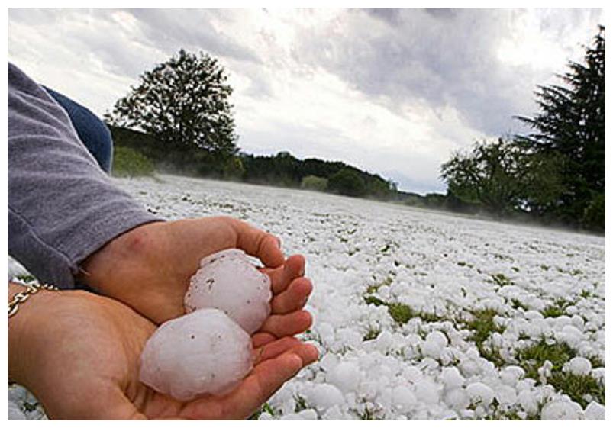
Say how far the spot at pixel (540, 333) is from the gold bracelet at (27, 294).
about 50.2 cm
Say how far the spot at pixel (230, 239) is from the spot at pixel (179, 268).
about 4.5 cm
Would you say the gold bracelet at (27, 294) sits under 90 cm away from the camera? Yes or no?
yes
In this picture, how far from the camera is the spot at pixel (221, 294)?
about 62.4 cm
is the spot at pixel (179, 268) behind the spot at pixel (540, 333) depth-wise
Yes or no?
no
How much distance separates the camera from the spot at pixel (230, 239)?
about 65.7 cm
